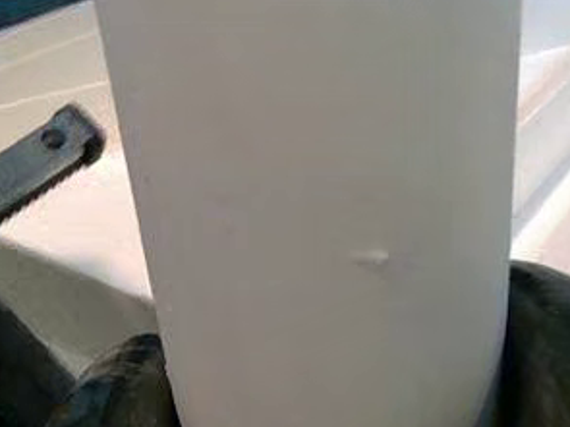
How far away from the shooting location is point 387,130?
6.0 cm

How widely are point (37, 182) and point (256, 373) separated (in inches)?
3.41

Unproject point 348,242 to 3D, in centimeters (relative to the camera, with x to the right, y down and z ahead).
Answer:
(0.5, 0.2, 6.2)

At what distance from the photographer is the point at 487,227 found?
0.066 metres

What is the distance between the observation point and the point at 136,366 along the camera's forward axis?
80mm

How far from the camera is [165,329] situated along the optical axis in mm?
71

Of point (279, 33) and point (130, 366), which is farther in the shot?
point (130, 366)

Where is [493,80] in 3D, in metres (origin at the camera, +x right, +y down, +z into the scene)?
(0.017, -0.011, 0.064)

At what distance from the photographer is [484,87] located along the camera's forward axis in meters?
0.063

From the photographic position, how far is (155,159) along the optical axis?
66 mm

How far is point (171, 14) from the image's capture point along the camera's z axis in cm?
6.0

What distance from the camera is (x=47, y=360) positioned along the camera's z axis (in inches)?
5.34

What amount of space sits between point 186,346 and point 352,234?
0.062ft

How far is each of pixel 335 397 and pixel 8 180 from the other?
0.091 meters

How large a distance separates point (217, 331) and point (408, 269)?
0.056 ft

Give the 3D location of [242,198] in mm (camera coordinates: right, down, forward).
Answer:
(-3, -1, 62)

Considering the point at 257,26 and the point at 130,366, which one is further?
the point at 130,366

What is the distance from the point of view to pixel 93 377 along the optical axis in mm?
81
